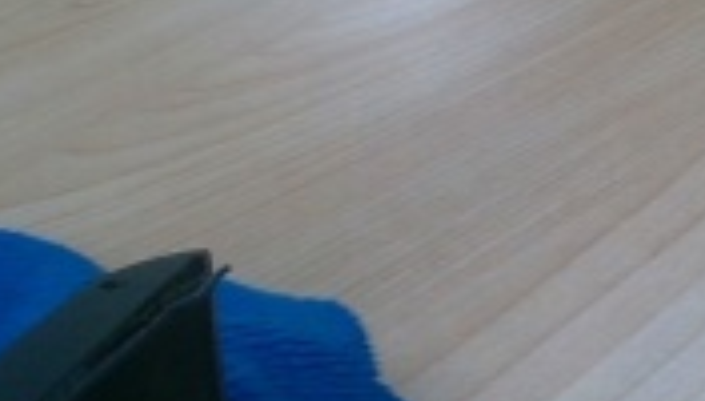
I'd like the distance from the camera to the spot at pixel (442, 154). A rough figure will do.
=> Approximately 208 mm.
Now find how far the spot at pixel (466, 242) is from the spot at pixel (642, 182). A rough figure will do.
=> Approximately 44 mm.
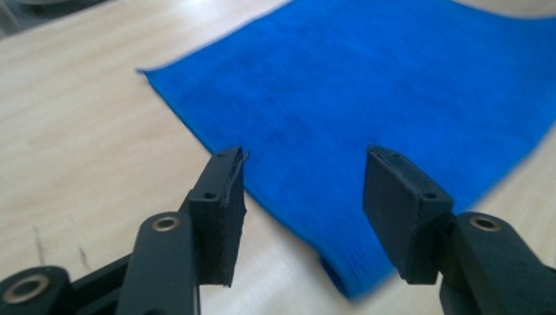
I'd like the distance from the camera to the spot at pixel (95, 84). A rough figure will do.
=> Approximately 269 mm.
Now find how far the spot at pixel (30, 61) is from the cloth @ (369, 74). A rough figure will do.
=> Approximately 322 mm.
